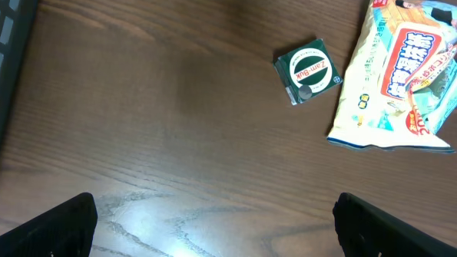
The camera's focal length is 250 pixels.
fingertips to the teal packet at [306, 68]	10 inches
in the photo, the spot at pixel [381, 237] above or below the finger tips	below
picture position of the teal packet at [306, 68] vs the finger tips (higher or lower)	higher
